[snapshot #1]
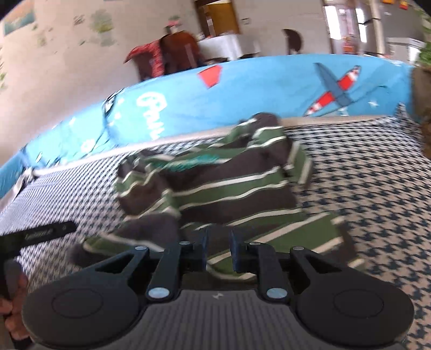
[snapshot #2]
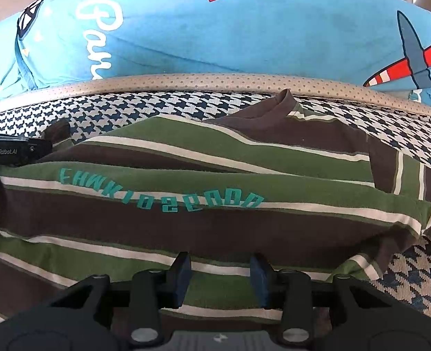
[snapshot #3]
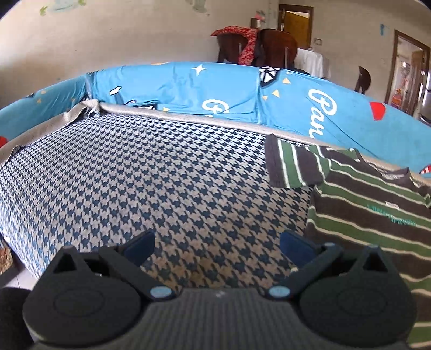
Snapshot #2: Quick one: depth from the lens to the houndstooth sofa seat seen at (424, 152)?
It's roughly 232 mm from the lens.
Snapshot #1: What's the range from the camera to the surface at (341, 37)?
2657 mm, roughly.
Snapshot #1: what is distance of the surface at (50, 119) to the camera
Roughly 1100 mm.
